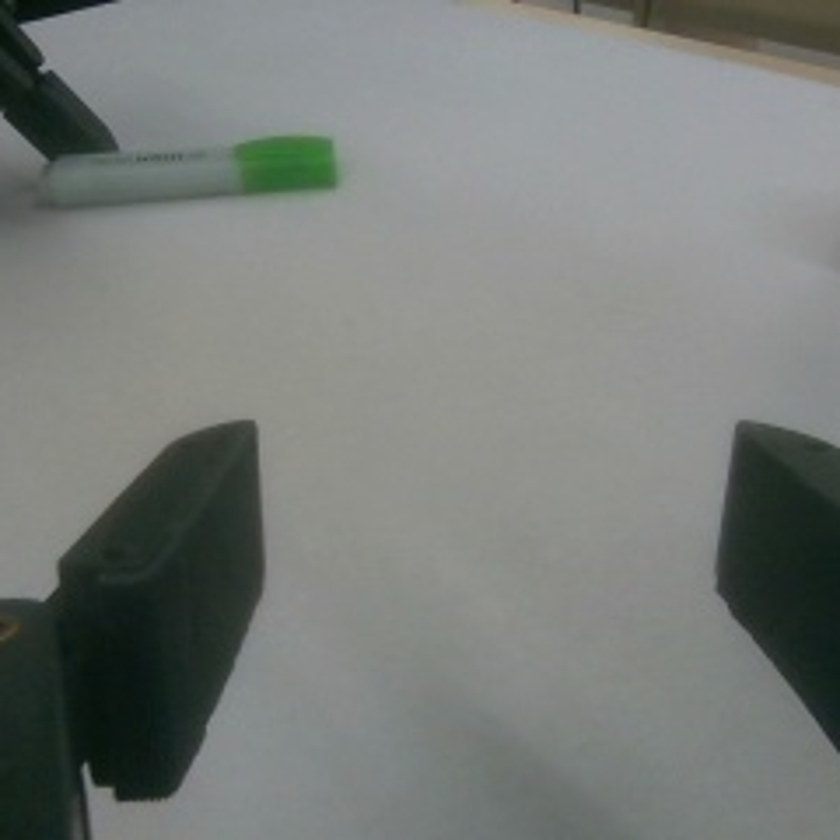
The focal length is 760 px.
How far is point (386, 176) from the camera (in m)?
0.328
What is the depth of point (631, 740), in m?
0.147
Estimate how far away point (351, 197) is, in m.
0.314
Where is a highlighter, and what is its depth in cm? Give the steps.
Position in the image: (274, 166)
Edges: (39, 182), (332, 160)
Apparent size = √((332 - 39)² + (182 - 160)²) = 294 px
Actual size ≈ 11.8 cm
Distance = focal length × actual size / apparent size = 760 × 11.8 / 294 = 30.5 cm
